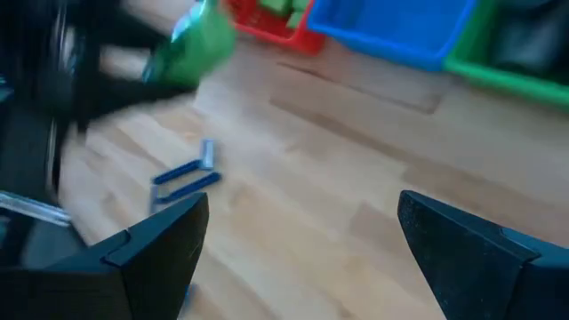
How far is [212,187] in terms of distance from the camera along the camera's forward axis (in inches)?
13.24

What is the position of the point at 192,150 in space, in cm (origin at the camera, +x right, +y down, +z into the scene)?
(-11.3, -1.2, 36.2)

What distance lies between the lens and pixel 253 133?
12.48 inches

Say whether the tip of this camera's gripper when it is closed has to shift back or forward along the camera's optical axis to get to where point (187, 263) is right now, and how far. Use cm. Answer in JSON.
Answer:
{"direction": "back", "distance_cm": 2.1}

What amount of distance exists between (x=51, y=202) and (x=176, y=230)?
609 millimetres

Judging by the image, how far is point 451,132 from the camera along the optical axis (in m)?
0.222

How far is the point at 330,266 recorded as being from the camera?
25.5 cm

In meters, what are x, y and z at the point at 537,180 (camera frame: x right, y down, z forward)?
(0.170, 0.014, 0.192)

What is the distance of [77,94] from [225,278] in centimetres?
22.5

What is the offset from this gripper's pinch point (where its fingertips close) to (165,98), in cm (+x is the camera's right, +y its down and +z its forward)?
(-9.4, -6.2, 9.6)

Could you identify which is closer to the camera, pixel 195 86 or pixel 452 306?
pixel 452 306

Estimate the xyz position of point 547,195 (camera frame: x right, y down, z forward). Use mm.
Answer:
(174, 23, 189)

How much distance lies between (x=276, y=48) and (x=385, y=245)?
0.228m

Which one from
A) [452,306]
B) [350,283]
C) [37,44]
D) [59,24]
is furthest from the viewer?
[350,283]

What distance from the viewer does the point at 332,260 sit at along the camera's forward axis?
25.4cm

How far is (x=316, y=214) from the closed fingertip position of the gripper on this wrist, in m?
0.163

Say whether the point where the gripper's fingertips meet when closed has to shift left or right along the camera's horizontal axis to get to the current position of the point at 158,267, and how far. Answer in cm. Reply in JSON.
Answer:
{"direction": "left", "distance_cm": 4.1}

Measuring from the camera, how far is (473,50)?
0.622 feet

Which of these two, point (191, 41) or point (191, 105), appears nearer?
point (191, 41)

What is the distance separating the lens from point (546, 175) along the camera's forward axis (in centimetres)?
19.0

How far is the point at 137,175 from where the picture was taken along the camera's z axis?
1.355 ft

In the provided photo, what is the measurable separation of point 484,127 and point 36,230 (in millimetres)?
727

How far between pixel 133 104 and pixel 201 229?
0.431 feet

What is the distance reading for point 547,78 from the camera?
0.170 meters

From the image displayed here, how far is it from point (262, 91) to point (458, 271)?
0.896 feet

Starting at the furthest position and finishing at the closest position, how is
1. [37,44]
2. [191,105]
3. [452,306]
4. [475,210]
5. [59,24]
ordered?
1. [191,105]
2. [475,210]
3. [59,24]
4. [37,44]
5. [452,306]
